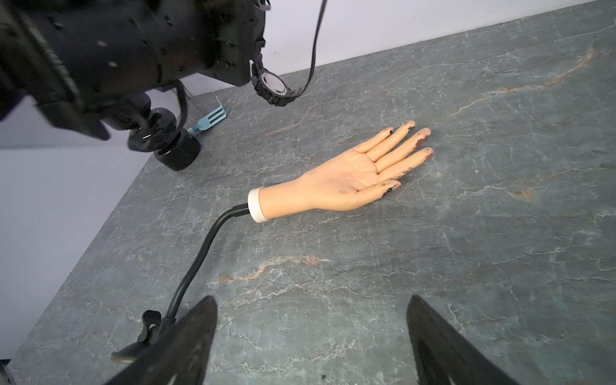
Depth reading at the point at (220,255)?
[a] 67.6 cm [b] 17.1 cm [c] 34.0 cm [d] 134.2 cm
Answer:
[c] 34.0 cm
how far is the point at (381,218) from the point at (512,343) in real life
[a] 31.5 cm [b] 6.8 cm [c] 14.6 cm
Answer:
[c] 14.6 cm
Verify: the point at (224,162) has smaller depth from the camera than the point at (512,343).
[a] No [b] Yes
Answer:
[a] No
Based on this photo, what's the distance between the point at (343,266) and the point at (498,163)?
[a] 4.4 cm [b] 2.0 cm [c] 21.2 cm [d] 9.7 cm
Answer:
[c] 21.2 cm
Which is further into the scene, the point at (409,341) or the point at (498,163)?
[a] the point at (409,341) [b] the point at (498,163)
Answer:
[b] the point at (498,163)
